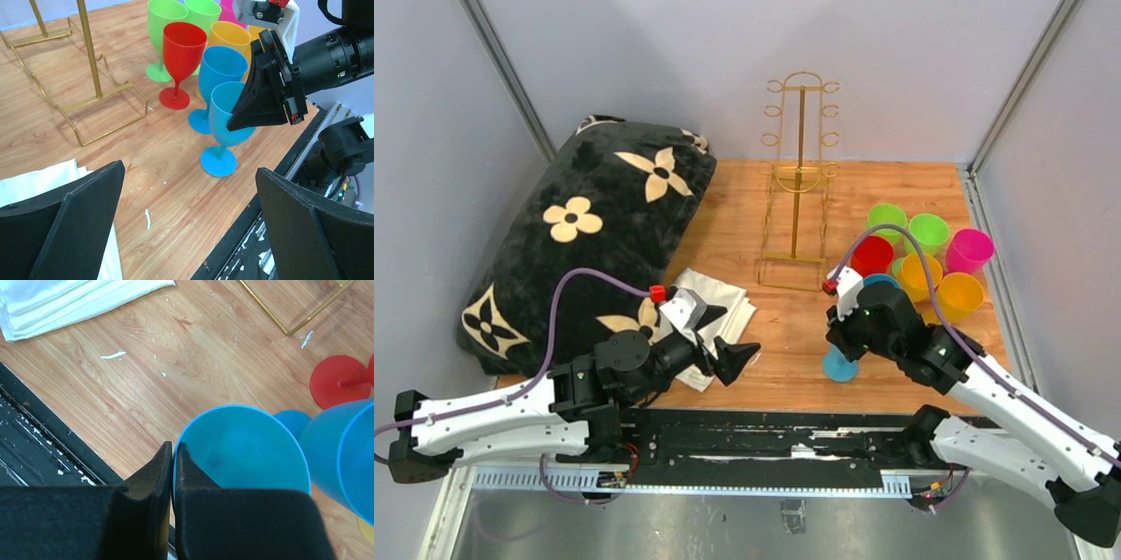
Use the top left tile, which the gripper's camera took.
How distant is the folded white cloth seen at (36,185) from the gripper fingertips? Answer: Roughly 12.5 in.
